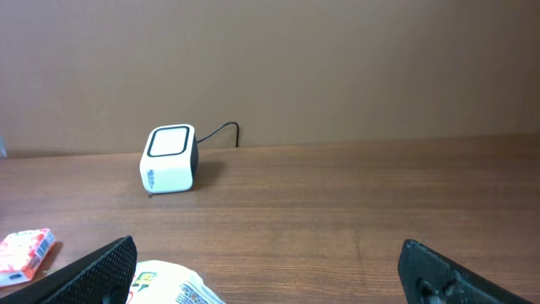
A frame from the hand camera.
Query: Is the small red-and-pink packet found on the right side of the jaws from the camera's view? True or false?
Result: False
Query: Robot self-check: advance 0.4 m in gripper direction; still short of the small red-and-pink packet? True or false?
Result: False
